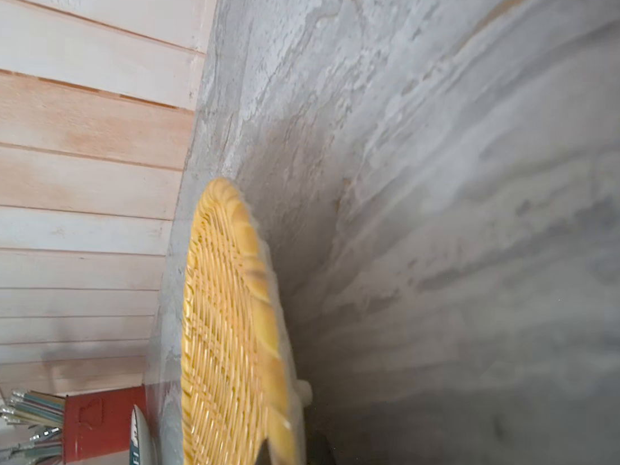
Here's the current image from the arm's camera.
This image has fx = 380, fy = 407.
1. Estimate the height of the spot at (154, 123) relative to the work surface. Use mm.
It's 25mm up.
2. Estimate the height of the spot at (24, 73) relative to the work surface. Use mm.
Its height is 116mm.
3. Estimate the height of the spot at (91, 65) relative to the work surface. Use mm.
It's 73mm up.
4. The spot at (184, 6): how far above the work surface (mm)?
It's 15mm up.
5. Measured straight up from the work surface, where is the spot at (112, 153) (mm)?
It's 57mm up.
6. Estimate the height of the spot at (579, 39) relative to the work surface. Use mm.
Its height is 0mm.
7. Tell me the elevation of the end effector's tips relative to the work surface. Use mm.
The drop is 23mm.
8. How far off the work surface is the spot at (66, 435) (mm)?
It's 108mm up.
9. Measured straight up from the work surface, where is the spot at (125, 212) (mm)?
Its height is 43mm.
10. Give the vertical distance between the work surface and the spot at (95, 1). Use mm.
It's 70mm up.
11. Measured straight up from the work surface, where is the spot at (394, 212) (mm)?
Its height is 0mm.
